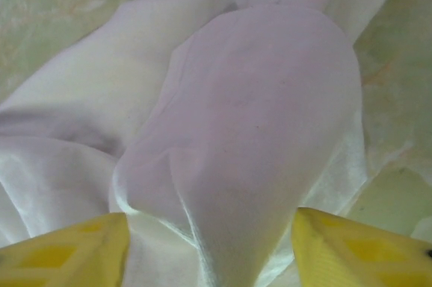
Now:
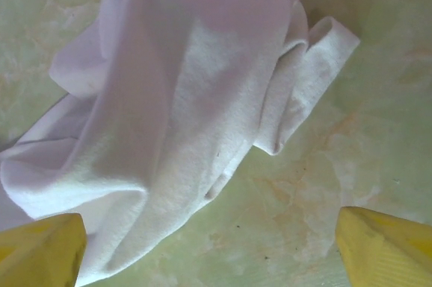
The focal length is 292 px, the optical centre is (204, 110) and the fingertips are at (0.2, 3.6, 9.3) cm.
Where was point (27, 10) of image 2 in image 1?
out of view
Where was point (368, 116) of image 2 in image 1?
[405, 67]
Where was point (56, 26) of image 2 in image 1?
out of view
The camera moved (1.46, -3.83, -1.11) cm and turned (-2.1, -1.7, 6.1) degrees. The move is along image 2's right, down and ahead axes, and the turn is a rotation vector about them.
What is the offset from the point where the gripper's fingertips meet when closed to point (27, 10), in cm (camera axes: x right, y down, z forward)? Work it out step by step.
Match in image 1: out of view, so can't triangulate
Depth ≈ 25.0 cm
Right of the camera ≈ -15.4 cm
Down from the camera ≈ -8.8 cm
Offset = (right, down, depth) - fingertips = (-15.4, -8.8, 25.0) - (0.2, 3.6, 9.3) = (-15.6, -12.4, 15.7) cm
Between the fingers? no
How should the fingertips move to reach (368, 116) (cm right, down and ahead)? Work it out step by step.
Match in image 1: (405, 67)
Lens distortion: small
Corrected for the turn = (405, 67) rotated by (2.1, 1.7, -6.1) degrees = (413, 33)
Parallax in y = 33 - 116 = -83 px
Pixels from centre = 33 - 110 = -77 px
Depth = (focal length × move down - pixels from centre × move ahead) / parallax = (292 × (-3.83) - (-77) × (-1.11)) / (-83) = (-1118.36 - 85.47) / (-83) = -1203.83 / (-83) = 14.5 cm
Right of the camera = (x - centre x) × depth / focal length = (368 - 204) × 14.5 / 292 = 8.1 cm
Down from the camera = (y - centre y) × depth / focal length = (116 - 110) × 14.5 / 292 = 0.3 cm
Offset = (right, down, depth) - fingertips = (8.1, 0.3, 14.5) - (0.2, 3.6, 9.3) = (7.9, -3.3, 5.2) cm
Between the fingers? no
